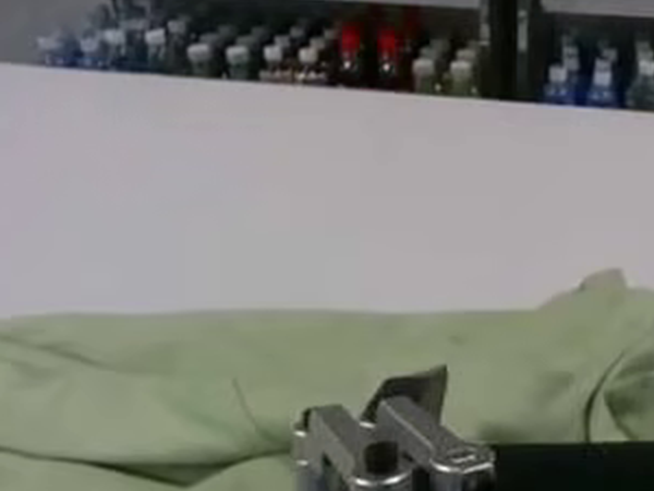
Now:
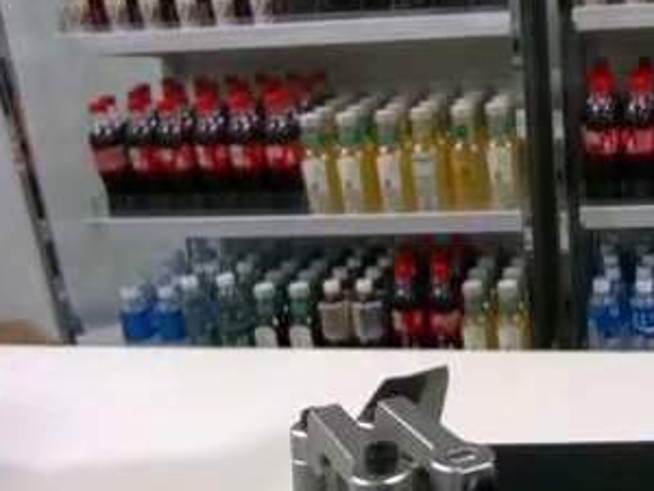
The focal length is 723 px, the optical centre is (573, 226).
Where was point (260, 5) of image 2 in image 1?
out of view
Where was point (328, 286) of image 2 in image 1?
[269, 54]
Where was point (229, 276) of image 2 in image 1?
[160, 33]
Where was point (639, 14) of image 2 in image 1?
out of view
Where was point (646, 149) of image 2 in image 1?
out of view
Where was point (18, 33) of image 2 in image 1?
out of view
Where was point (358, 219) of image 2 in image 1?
out of view
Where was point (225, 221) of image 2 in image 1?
out of view
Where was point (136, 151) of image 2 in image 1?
out of view
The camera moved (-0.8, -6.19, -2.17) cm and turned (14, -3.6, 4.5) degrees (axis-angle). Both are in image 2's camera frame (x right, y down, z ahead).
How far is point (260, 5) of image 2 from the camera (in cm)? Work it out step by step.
Same point in image 1: out of view, so can't triangulate
Depth by eye ~ 134.2 cm
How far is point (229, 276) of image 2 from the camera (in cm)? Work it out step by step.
Same point in image 1: (160, 33)
Lens distortion: small
Without the rotation = (160, 33) rotated by (-14, 3.6, -4.5) degrees = (223, 246)
Disparity in y = 246 - 276 = -30 px
Pixels from centre = 246 - 226 = 20 px
Depth = (focal length * move down - pixels from centre * move ahead) / disparity = (723 * (-6.19) - 20 * (-2.17)) / (-30) = (-4475.37 - (-43.4)) / (-30) = -4431.97 / (-30) = 147.7 cm
